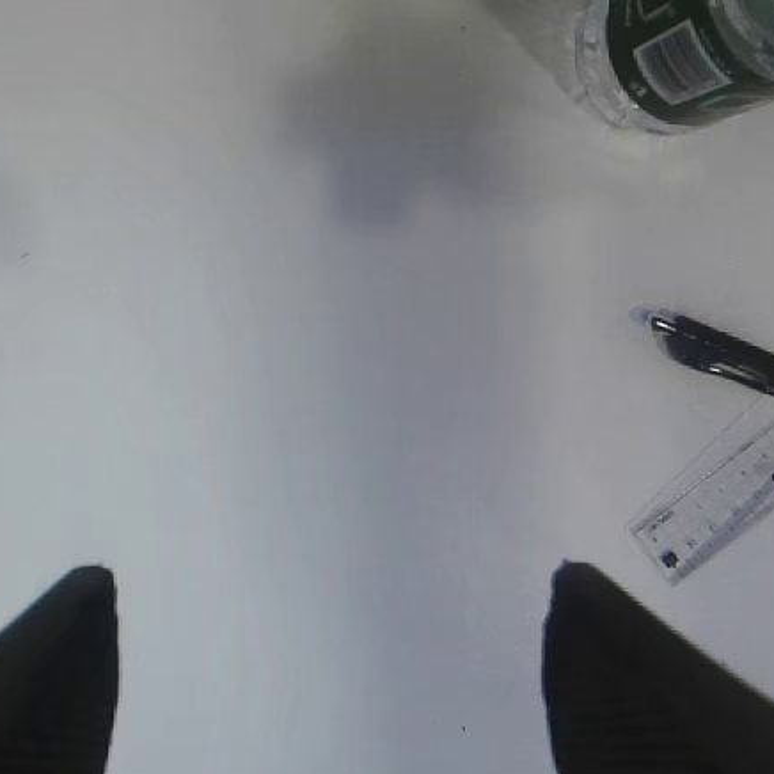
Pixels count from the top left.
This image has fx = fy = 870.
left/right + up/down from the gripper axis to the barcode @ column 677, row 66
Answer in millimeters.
right: 99 mm, then up: 71 mm
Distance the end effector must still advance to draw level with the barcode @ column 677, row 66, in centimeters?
16.6 cm
